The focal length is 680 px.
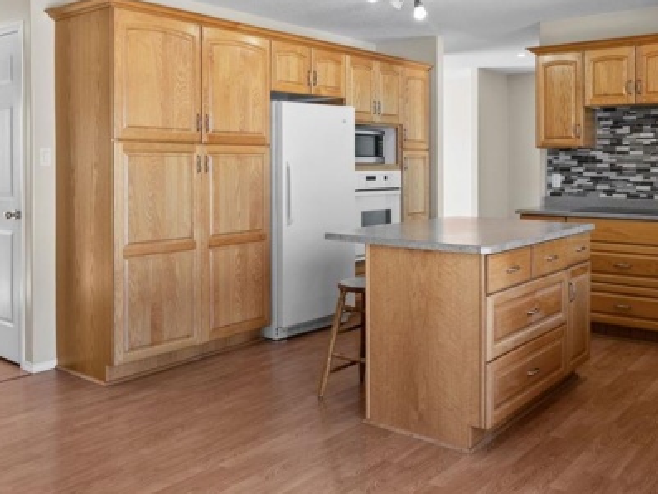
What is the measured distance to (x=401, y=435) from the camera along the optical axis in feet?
10.2

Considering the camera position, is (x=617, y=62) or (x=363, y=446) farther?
(x=617, y=62)

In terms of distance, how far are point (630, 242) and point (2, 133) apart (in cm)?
412

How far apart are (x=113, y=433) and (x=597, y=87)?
3954mm

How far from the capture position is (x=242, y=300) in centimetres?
461

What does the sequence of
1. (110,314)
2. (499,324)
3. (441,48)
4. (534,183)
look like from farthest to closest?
(534,183) > (441,48) > (110,314) > (499,324)

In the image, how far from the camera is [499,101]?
8553 millimetres

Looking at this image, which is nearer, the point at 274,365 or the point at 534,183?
the point at 274,365

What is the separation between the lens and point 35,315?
13.5 ft

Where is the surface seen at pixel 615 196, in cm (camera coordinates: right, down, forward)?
(224, -40, 523)

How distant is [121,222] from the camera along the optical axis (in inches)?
152

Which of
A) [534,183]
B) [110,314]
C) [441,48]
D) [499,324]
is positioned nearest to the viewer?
[499,324]

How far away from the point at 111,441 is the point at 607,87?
399cm

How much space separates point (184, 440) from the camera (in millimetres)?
3132

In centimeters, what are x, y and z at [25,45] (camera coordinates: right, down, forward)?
(-178, -119, 398)

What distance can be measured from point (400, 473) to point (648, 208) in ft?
10.9

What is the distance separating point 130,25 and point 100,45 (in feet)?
0.66

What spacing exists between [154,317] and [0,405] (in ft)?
2.87

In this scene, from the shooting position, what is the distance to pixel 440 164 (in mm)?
6351

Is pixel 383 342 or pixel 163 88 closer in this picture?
pixel 383 342

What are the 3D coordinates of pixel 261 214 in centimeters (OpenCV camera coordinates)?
(-46, -24, 469)

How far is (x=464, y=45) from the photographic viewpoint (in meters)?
6.48

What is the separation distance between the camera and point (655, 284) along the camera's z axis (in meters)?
4.48
